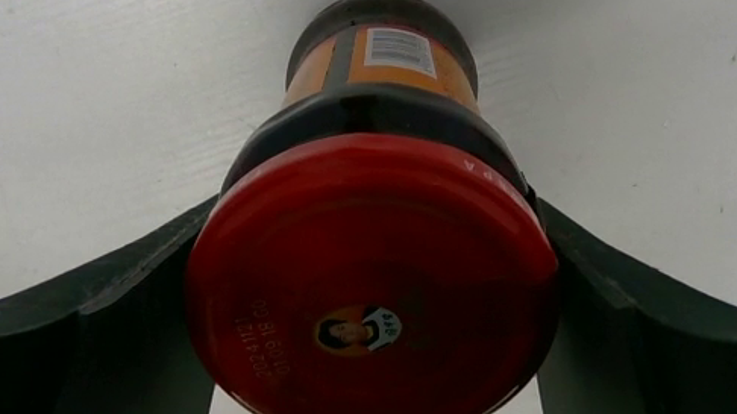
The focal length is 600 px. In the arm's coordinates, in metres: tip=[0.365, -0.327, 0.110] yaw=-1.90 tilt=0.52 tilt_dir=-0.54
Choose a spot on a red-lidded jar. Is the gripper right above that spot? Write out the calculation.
Red-lidded jar: at (372, 288)
Going straight down, the gripper lands at: (380, 206)
Gap right in the image ≈ -0.006 m
Gap up in the image ≈ 0.011 m, after correcting for the viewing angle (in raw pixels, the point is below the landing spot)
Image right, in the arm's axes = (cos(yaw), sin(yaw)) = (cos(-1.90), sin(-1.90)) = (-0.323, -0.946)
Image up, in the arm's axes = (-sin(yaw), cos(yaw)) = (0.946, -0.323)
Move = gap right × image right + gap up × image up = -0.006 × (-0.323, -0.946) + 0.011 × (0.946, -0.323) = (0.012, 0.002) m
New position = tip + move = (0.365, -0.327) + (0.012, 0.002) = (0.377, -0.325) m
Distance to move = √(0.012² + 0.002²) = 0.012 m
Lined up (within 0.02 m)? 0.012 < 0.02, so yes
